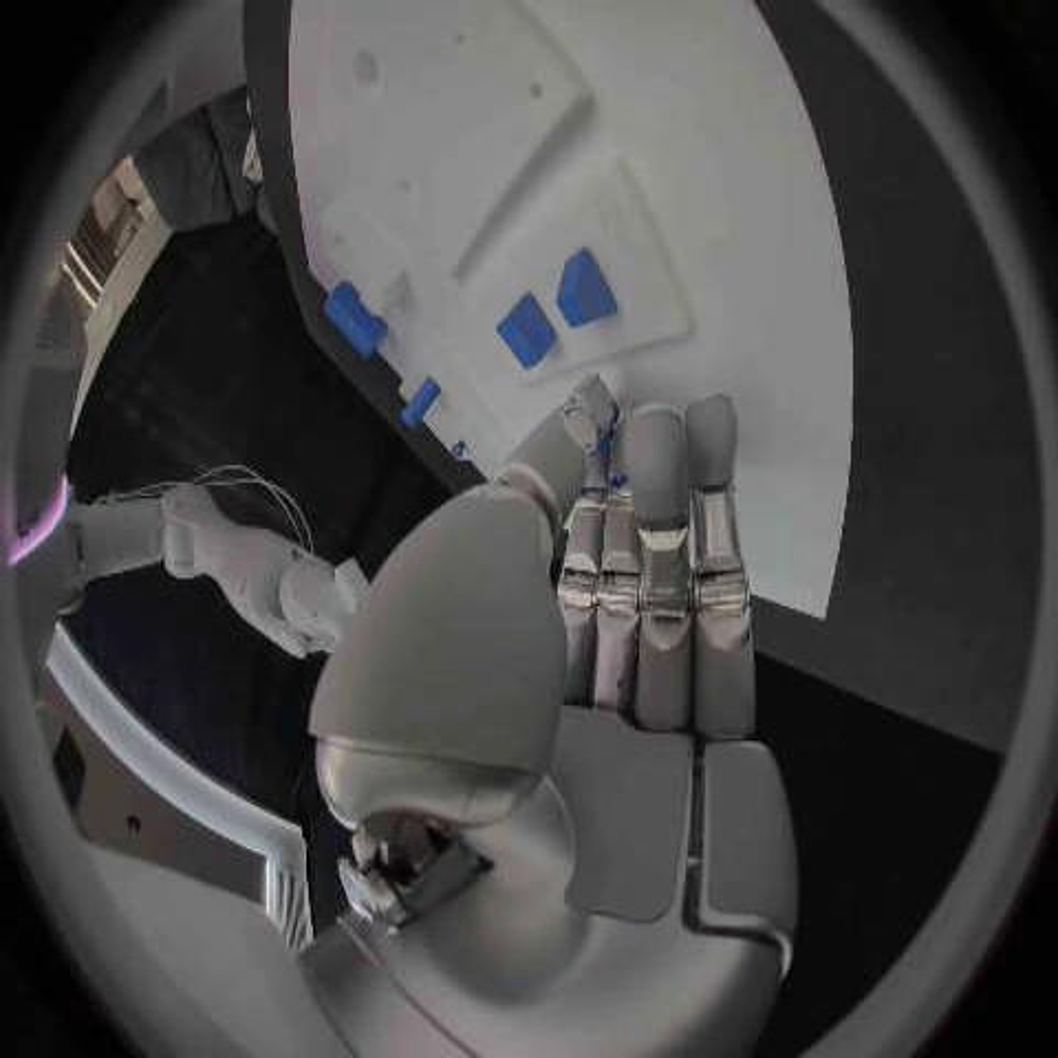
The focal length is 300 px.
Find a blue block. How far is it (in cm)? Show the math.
Position in the image: (585, 296)
Endpoints: (566, 262), (596, 321)
Size in the image = √((596 - 566)² + (321 - 262)²) = 66 px
Actual size ≈ 1.9 cm
Distance = focal length · actual size / size in the image = 300 · 1.9 / 66 = 8.6 cm
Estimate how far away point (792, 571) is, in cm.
13.4
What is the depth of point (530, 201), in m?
0.082
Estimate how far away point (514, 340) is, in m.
0.114
